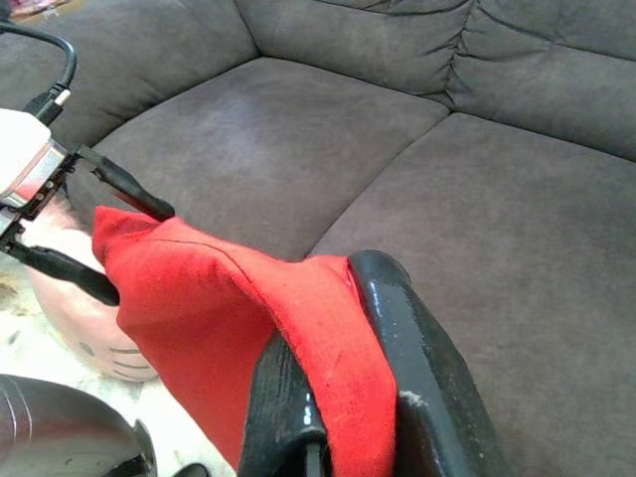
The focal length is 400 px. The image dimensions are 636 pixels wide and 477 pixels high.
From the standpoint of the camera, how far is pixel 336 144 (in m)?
0.637

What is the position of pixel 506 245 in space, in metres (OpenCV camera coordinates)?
(0.221, 0.015, 0.465)

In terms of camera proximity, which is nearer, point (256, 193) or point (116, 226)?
point (116, 226)

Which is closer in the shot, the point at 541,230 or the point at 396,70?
the point at 541,230

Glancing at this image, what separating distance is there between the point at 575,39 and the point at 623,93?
0.105m

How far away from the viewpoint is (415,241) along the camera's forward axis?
48.8 centimetres

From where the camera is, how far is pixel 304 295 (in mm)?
64

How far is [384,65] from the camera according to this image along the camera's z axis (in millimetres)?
765

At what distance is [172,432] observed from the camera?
80.4 centimetres

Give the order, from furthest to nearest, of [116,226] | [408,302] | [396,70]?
[396,70], [116,226], [408,302]

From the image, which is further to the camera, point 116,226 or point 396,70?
point 396,70

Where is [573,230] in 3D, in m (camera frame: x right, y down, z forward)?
(0.307, -0.004, 0.474)

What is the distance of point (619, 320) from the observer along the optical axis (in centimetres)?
39.6

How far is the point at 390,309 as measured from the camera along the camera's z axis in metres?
0.066

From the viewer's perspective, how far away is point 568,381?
1.207 ft

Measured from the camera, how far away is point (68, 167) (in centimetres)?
24.1

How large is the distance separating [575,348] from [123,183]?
0.419 meters

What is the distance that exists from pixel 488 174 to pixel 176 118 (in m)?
0.544

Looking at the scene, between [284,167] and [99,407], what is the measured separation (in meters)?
0.385

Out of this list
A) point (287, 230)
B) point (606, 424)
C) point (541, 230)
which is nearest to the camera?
point (606, 424)

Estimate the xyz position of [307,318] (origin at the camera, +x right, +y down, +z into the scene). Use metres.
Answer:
(-0.001, 0.013, 0.061)

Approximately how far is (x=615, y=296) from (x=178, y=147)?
0.634 meters
